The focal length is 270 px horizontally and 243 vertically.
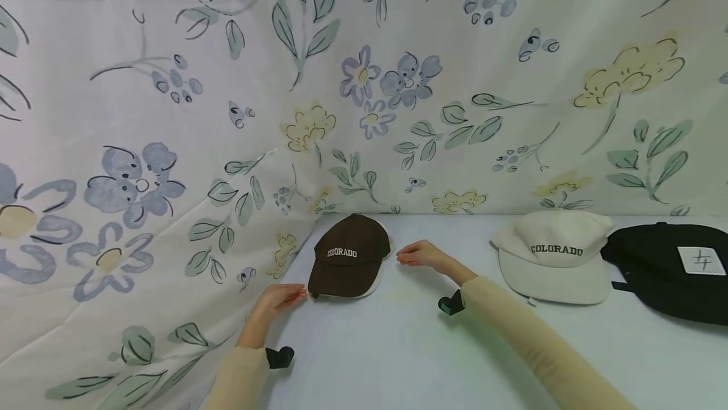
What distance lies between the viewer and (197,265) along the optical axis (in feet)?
1.387

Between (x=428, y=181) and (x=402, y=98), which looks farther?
(x=428, y=181)

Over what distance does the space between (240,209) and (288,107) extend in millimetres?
251

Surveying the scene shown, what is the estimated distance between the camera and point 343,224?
65.8 cm

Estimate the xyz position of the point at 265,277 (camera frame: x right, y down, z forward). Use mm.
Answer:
(-226, 182, 607)

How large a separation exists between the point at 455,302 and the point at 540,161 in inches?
14.87

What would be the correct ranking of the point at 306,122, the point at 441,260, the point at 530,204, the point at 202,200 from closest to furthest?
the point at 202,200, the point at 441,260, the point at 306,122, the point at 530,204

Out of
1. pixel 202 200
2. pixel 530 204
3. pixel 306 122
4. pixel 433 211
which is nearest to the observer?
pixel 202 200

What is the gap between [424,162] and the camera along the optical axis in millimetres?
617

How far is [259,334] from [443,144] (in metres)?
0.530

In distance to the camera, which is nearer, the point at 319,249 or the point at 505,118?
the point at 505,118

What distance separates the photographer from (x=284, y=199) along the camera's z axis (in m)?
0.637

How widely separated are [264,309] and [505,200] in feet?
1.970

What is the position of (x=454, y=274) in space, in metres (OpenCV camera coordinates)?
(0.155, 0.133, 0.460)

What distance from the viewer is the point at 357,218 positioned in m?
0.656

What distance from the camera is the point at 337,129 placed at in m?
0.613

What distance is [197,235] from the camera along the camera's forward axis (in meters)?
0.413

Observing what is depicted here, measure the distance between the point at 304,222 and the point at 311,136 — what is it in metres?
0.286

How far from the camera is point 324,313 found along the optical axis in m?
0.559

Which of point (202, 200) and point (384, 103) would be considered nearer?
point (202, 200)

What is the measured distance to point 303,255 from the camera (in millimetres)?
727

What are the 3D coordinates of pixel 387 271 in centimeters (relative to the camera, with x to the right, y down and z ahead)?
(5.4, 17.2, 61.8)

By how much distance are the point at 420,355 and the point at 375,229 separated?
291mm
